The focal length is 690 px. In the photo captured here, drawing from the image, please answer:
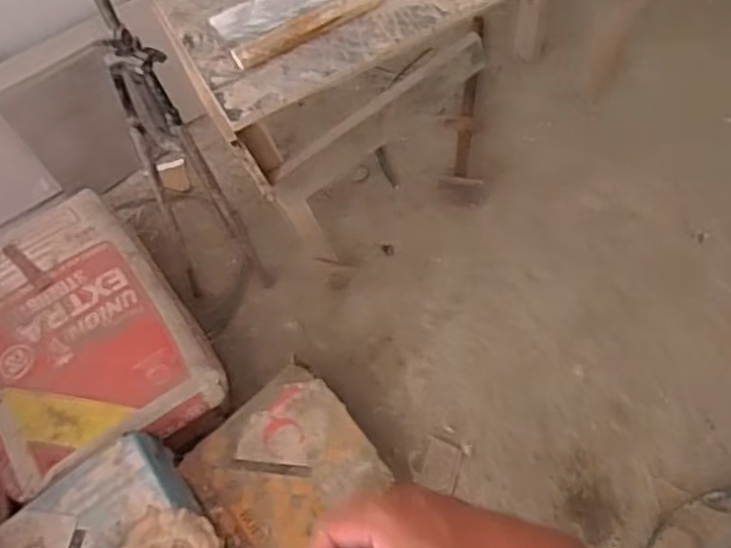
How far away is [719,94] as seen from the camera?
190.4 centimetres

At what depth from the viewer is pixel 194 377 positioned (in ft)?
4.434

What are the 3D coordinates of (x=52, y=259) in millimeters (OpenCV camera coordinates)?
(-632, -36, 1446)

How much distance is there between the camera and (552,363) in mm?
1545

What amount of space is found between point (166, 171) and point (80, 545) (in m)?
0.906

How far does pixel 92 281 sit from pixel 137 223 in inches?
15.37

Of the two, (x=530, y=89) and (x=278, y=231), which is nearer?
(x=278, y=231)

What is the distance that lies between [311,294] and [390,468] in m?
0.426

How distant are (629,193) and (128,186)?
4.133 feet

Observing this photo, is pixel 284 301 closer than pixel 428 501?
No

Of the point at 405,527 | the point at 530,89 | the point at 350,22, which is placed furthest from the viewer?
the point at 530,89

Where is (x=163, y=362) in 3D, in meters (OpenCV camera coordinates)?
(-0.385, 0.165, 1.371)

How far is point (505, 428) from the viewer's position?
1505mm

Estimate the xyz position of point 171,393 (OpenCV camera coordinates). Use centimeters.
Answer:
(-35.7, 21.6, 133.2)

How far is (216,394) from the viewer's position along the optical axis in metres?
1.372

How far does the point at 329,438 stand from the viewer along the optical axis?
1.404m

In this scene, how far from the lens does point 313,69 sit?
847 millimetres

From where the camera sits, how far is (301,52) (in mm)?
852

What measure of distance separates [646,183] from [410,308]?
2.136 ft

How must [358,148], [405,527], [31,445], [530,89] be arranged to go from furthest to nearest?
[530,89], [31,445], [358,148], [405,527]

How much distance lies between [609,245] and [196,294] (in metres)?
0.987

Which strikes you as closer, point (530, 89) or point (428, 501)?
point (428, 501)

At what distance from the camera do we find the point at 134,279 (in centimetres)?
141.8
